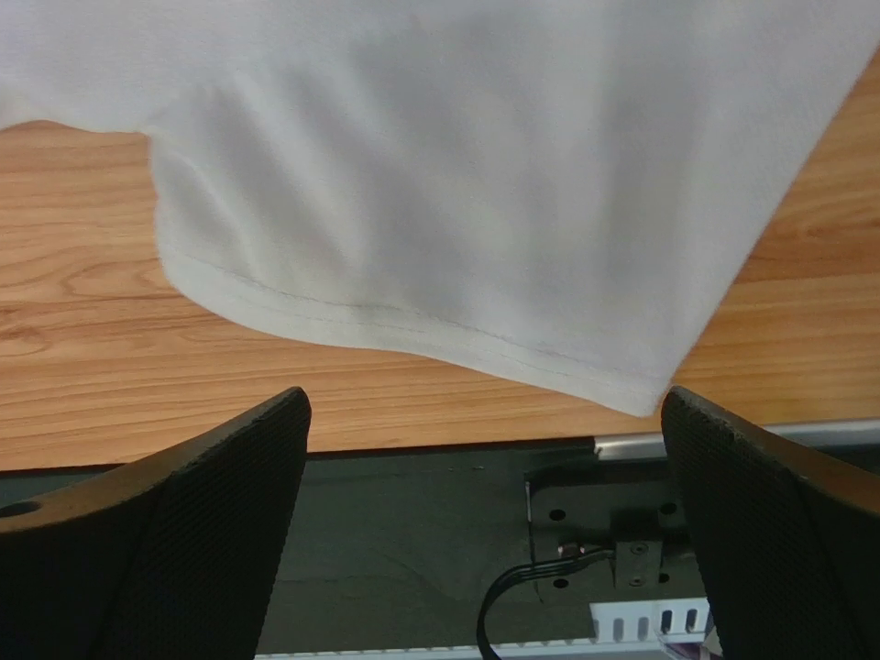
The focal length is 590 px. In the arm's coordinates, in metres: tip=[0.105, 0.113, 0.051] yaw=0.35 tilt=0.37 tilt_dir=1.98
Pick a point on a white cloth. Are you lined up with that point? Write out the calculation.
White cloth: pixel (473, 180)
Going straight down, the gripper lands at: (494, 317)
Gap right in the picture ~ -0.005 m
Gap up in the picture ~ 0.043 m
Picture right, in the arm's axes = (cos(yaw), sin(yaw)) = (cos(0.35), sin(0.35)) = (0.939, 0.343)
Picture up, in the arm's axes = (-sin(yaw), cos(yaw)) = (-0.343, 0.939)
Move = gap right * picture right + gap up * picture up = -0.005 * (0.939, 0.343) + 0.043 * (-0.343, 0.939) = (-0.019, 0.039) m
Target = tip + move = (0.105, 0.113) + (-0.019, 0.039) = (0.086, 0.152) m
Distance to move = sqrt((-0.019)**2 + 0.039**2) = 0.043 m
Lined up (within 0.02 m)? 0.043 >= 0.02, so no
